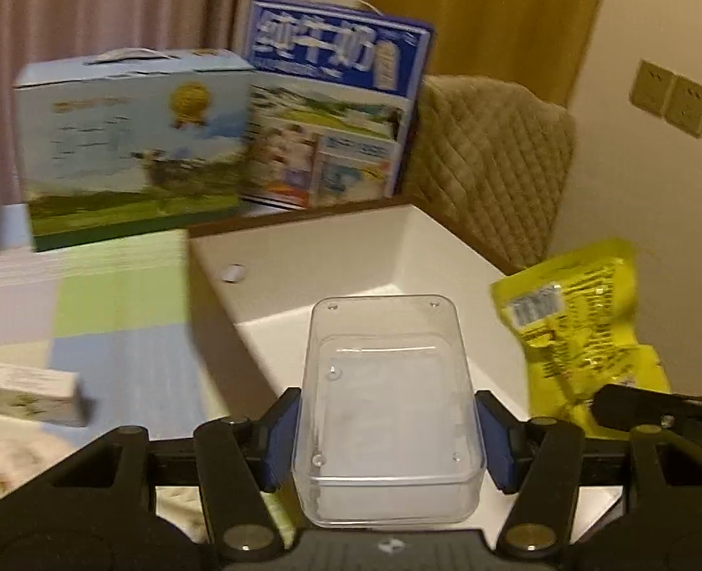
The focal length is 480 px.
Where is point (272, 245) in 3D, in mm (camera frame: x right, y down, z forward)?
(-70, -35, 425)

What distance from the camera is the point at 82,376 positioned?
14.60 inches

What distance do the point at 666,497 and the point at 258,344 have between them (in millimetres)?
409

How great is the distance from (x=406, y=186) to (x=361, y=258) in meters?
0.282

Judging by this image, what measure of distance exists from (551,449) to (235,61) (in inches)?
21.64

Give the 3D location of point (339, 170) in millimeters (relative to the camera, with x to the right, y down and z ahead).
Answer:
(-17, -149, 617)

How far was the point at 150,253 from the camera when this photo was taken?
526 mm

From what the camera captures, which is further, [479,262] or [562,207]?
[562,207]

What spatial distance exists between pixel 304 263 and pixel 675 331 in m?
0.698

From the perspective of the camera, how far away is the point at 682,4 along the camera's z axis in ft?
1.942

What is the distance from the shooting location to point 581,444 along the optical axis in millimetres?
84

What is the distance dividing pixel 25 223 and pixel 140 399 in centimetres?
34.2

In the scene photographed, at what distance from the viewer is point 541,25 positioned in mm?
734

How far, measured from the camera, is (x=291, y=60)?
54.0 centimetres

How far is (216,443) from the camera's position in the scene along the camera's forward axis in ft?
0.296

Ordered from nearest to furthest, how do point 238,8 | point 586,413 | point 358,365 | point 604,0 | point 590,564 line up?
point 590,564
point 358,365
point 586,413
point 604,0
point 238,8

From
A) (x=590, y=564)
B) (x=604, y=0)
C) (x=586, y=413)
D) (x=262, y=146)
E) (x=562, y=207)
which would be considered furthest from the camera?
(x=562, y=207)

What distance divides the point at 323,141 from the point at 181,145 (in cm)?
18.1

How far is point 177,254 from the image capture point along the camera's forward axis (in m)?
0.537

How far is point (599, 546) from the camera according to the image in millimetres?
52

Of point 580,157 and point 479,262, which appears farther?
point 580,157

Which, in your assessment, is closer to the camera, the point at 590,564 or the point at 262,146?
the point at 590,564

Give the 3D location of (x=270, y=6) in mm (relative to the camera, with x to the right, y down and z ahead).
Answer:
(-103, -333, 506)
